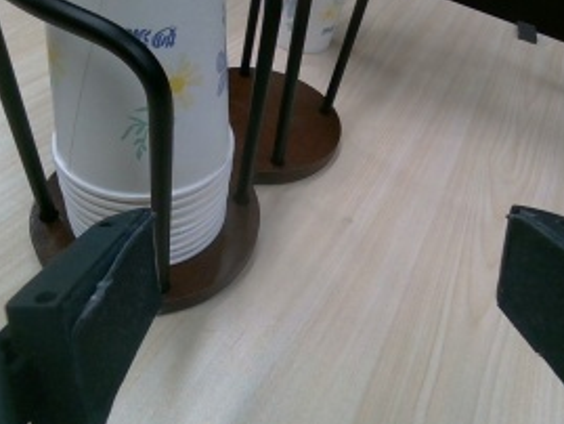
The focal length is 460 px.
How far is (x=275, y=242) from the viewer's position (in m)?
0.24

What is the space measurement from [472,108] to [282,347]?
0.26m

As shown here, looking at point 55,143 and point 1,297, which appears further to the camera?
point 1,297

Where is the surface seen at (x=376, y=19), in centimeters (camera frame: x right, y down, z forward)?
(9.2, -18.9, 44.2)

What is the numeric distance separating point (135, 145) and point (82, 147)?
0.02 m

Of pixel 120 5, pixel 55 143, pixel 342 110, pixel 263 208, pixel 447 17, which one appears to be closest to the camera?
pixel 120 5

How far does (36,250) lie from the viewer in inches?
7.74

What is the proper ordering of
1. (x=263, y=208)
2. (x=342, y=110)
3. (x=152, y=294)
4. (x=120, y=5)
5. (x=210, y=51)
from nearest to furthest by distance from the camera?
(x=152, y=294), (x=120, y=5), (x=210, y=51), (x=263, y=208), (x=342, y=110)

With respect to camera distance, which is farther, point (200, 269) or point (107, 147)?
point (200, 269)

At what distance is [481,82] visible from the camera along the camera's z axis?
392 millimetres

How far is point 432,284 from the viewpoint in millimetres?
234

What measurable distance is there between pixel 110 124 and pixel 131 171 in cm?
1.9

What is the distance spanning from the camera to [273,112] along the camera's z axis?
0.958ft

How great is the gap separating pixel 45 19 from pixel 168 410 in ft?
0.45

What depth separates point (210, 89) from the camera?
0.16 meters

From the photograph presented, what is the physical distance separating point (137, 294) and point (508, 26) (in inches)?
21.07

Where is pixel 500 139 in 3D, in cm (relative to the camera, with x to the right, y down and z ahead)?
(16.2, -5.4, 33.6)

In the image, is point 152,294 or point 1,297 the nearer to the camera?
point 152,294

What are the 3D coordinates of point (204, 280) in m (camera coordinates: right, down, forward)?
(-0.034, 0.030, 0.201)

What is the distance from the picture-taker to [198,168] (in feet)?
0.56

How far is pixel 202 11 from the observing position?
13.5 centimetres

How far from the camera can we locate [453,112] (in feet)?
1.15

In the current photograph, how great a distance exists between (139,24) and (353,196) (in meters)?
0.17
